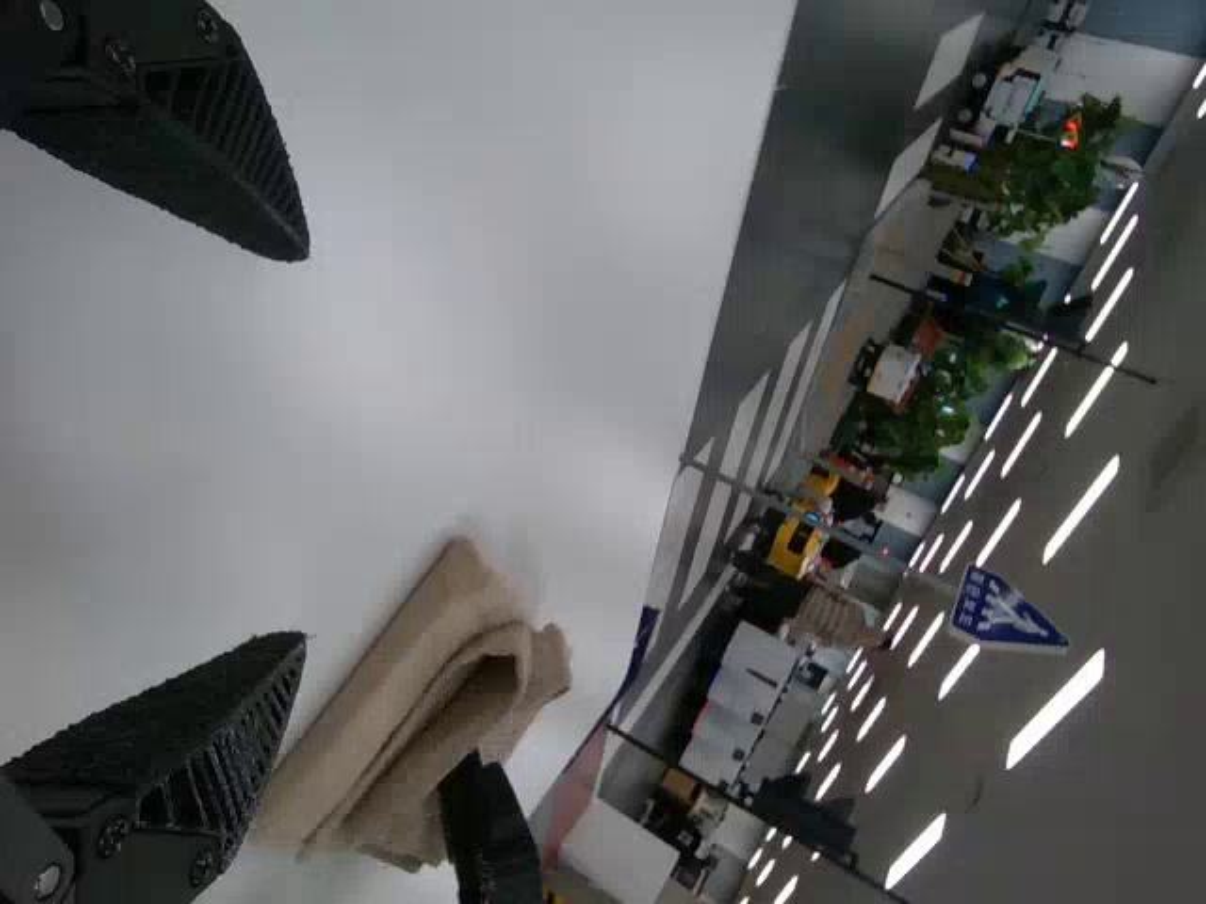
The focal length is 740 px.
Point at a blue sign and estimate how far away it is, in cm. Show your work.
Pixel: (1009, 611)
Opposite edges: (955, 597), (1064, 639)
Size in pixels = sqrt((1064 - 955)**2 + (639 - 597)**2) = 117 px
True size ~ 50.3 cm
Distance = focal length * true size / size in pixels = 740 * 50.3 / 117 = 318.1 cm
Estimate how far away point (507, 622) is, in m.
0.459
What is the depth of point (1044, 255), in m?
9.021
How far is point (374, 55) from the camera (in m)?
0.238
